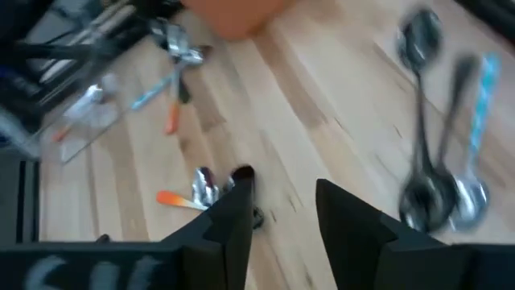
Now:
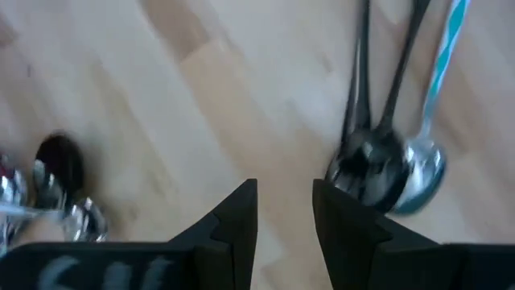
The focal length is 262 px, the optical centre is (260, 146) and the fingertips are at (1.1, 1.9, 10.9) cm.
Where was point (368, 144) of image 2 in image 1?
[429, 179]
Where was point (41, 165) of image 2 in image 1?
[231, 181]
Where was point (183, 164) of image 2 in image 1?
[308, 190]
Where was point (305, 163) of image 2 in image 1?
[388, 194]
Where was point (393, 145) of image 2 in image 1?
[445, 179]
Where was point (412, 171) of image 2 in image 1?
[461, 198]
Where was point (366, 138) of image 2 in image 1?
[427, 175]
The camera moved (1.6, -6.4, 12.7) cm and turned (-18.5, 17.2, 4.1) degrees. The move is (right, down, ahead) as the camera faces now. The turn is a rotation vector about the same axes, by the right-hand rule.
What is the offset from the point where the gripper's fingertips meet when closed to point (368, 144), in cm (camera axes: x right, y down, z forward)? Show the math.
Same point in image 1: (429, 179)
Lens distortion: small
Corrected for the turn = (429, 179) rotated by (18.5, -17.2, -4.1) degrees = (334, 86)
Shift in y = 86 − 144 = -58 px
Pixels from centre = 86 − 146 = -60 px
Depth = (focal length × move down − pixels from centre × move ahead) / shift = (262 × (-6.4) − (-60) × 12.7) / (-58) = (-1676.8 − (-762)) / (-58) = -914.8 / (-58) = 15.8 cm
Right of the camera = (x − centre x) × depth / focal length = (368 − 260) × 15.8 / 262 = 6.5 cm
Down from the camera = (y − centre y) × depth / focal length = (144 − 146) × 15.8 / 262 = -0.1 cm
From the fingertips = (right, down, depth) − fingertips = (6.5, -0.1, 15.8) − (1.1, 1.9, 10.9) = (5.4, -2.0, 4.9) cm
If I closed now, would that point be between the fingertips? no
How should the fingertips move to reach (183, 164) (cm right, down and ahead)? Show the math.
Same point in image 1: (308, 190)
Lens distortion: small
Corrected for the turn = (308, 190) rotated by (18.5, -17.2, -4.1) degrees = (228, 103)
Shift in y = 103 − 164 = -61 px
Pixels from centre = 103 − 146 = -43 px
Depth = (focal length × move down − pixels from centre × move ahead) / shift = (262 × (-6.4) − (-43) × 12.7) / (-61) = (-1676.8 − (-546.1)) / (-61) = -1130.7 / (-61) = 18.5 cm
Right of the camera = (x − centre x) × depth / focal length = (183 − 260) × 18.5 / 262 = -5.4 cm
Down from the camera = (y − centre y) × depth / focal length = (164 − 146) × 18.5 / 262 = 1.3 cm
From the fingertips = (right, down, depth) − fingertips = (-5.4, 1.3, 18.5) − (1.1, 1.9, 10.9) = (-6.5, -0.6, 7.6) cm
If I closed now, would that point be between the fingertips? no
